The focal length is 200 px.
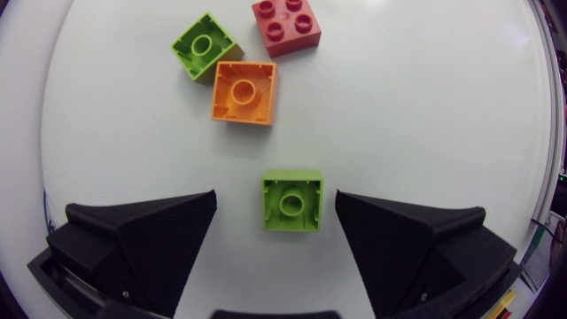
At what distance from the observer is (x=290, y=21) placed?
95 mm

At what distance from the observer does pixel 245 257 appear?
0.442 ft

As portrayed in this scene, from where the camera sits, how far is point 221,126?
125 millimetres

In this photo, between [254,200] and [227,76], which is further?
[254,200]

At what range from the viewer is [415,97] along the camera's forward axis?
108mm

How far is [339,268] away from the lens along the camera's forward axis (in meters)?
0.13

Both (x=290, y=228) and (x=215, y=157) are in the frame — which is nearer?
(x=290, y=228)

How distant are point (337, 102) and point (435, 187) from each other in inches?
3.95

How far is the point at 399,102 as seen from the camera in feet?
0.36

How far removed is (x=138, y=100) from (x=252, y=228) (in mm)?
132

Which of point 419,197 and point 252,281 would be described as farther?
point 252,281

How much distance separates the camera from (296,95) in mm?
118

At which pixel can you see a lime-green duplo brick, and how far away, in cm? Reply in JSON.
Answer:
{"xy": [291, 201], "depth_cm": 11.2}

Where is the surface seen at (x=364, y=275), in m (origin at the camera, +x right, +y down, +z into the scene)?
(0.039, 0.057, 0.068)

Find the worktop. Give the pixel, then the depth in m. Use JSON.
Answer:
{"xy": [425, 105], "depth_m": 0.108}

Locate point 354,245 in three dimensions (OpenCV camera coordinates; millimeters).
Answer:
(38, 48, 82)

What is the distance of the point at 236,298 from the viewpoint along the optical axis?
0.14m

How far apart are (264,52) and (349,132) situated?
2.85 inches

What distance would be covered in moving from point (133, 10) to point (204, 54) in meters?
0.13
